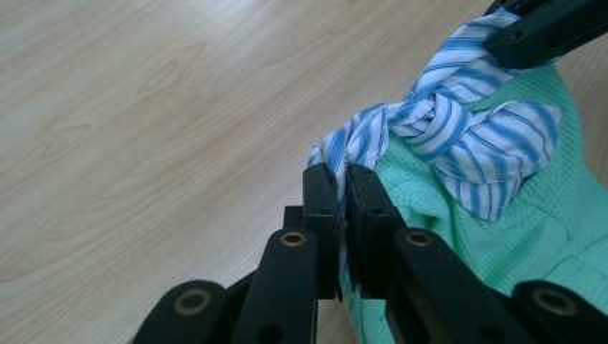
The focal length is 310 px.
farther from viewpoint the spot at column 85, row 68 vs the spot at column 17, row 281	the spot at column 85, row 68
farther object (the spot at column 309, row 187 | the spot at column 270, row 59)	the spot at column 270, row 59
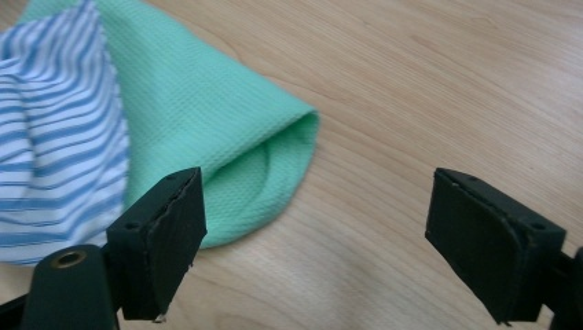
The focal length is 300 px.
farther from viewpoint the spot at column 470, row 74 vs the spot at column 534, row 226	the spot at column 470, row 74
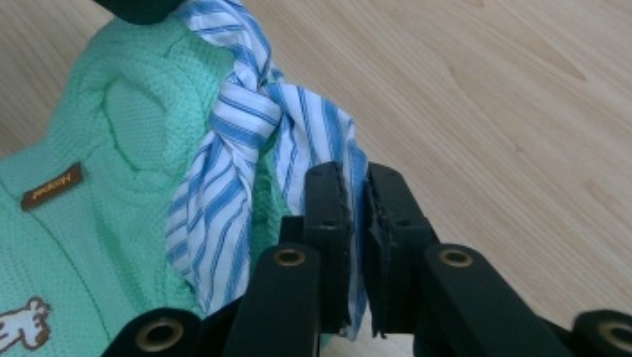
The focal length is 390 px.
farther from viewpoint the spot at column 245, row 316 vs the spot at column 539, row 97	the spot at column 539, row 97
